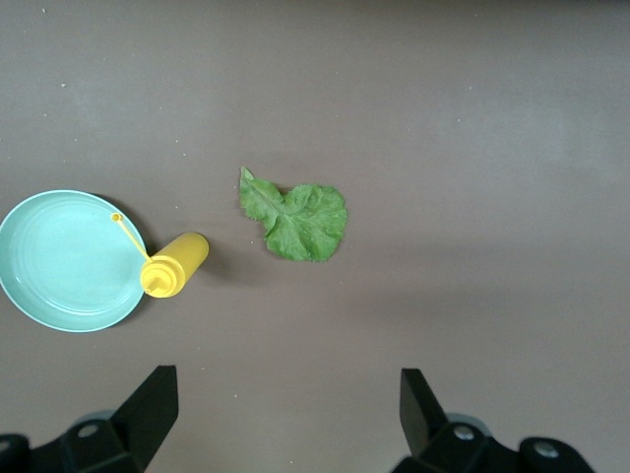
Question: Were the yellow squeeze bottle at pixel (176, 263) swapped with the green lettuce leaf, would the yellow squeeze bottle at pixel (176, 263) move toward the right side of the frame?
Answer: yes

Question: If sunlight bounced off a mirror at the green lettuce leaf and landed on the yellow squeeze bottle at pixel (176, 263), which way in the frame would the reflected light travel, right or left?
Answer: left

